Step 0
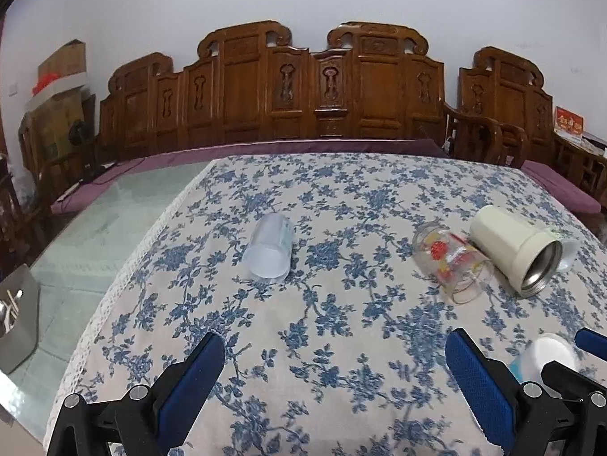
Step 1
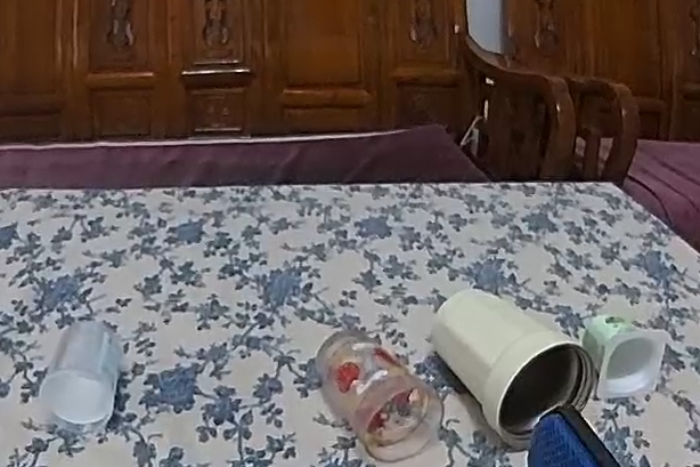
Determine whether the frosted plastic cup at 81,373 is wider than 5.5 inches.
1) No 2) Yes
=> 1
